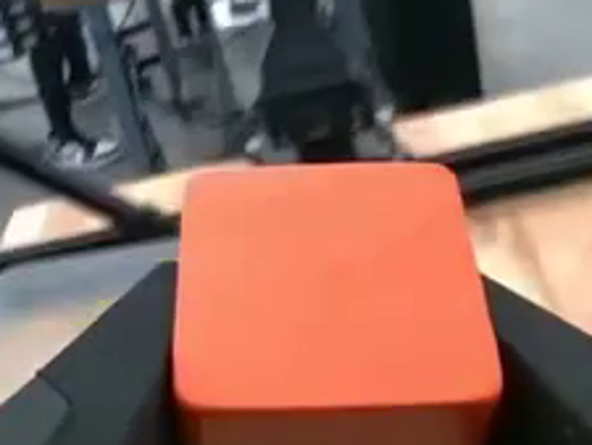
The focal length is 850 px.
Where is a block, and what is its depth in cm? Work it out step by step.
Location: (335, 346)
Edge pixels: (174, 396), (501, 396)
Size in pixels = 501 − 174 = 327 px
Physical size ≈ 2.8 cm
Distance from the camera = focal length × physical size ÷ size in pixels = 850 × 2.8 ÷ 327 = 7.3 cm
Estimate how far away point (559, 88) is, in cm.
86.5
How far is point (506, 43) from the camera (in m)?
3.07
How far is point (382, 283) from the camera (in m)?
0.08
